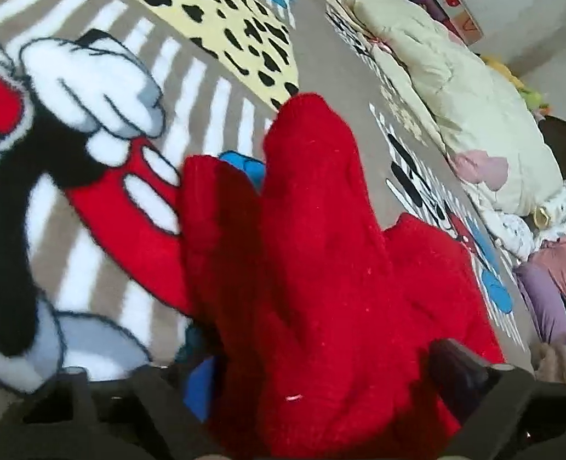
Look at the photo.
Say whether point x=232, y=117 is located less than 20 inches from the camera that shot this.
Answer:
yes
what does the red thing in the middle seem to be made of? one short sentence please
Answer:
it seems to be made of soft, fuzzy fabric.
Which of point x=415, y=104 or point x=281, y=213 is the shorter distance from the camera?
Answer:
point x=281, y=213
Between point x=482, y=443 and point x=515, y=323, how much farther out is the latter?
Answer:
about 21.0 inches
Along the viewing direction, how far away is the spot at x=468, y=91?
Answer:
about 35.4 inches
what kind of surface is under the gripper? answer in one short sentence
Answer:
it's a soft blanket with a cartoon print on it.
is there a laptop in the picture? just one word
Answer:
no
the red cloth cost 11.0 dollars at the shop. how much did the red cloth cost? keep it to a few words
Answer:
11.0 dollars
